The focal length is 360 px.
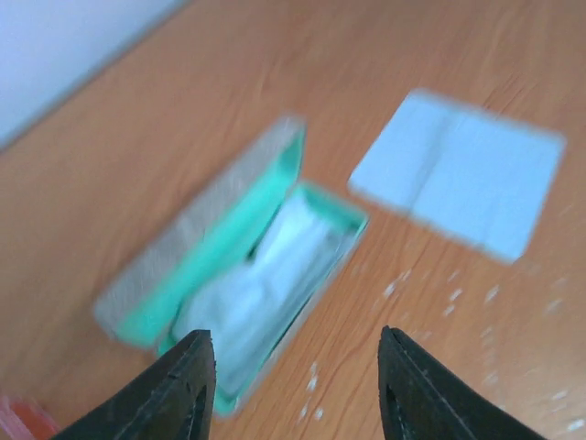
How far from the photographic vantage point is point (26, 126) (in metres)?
0.37

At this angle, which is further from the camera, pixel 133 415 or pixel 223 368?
pixel 223 368

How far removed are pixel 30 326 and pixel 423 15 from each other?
19.53 inches

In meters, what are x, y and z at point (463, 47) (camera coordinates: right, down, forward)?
(0.188, -0.188, 0.384)

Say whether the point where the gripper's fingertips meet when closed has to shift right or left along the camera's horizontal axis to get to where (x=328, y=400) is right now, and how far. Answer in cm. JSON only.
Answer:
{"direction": "right", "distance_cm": 2.2}

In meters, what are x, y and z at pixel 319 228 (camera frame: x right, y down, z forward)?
(0.022, 0.006, 0.271)

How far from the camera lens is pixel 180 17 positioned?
1.476 ft

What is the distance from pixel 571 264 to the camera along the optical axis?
25.0 centimetres

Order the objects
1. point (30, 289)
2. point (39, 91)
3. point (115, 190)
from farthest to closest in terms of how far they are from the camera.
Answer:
point (39, 91)
point (115, 190)
point (30, 289)

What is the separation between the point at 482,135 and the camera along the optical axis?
12.46 inches

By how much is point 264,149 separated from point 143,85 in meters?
0.24

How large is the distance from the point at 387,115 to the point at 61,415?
0.34 meters

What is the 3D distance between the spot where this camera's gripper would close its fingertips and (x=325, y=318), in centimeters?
15.1

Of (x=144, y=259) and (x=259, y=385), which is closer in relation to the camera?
(x=144, y=259)

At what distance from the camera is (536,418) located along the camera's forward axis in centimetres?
20.4

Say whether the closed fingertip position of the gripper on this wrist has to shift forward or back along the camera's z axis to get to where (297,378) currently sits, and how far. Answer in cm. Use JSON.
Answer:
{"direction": "forward", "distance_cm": 12.8}

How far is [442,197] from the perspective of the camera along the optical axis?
0.29 meters

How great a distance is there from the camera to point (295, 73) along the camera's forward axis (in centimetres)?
37.8

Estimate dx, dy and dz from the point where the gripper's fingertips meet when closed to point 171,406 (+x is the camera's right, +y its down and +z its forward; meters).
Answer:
(-0.024, 0.000, -0.028)

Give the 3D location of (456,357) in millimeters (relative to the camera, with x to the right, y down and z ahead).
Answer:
(104, 86, 223)

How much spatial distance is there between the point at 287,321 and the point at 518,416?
0.14m

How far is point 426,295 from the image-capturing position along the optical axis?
0.24 metres

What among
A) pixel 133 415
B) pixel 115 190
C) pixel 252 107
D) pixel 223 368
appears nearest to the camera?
pixel 133 415

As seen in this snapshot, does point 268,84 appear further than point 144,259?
Yes

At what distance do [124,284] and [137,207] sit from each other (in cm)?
14.1

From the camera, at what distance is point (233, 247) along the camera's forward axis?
0.815ft
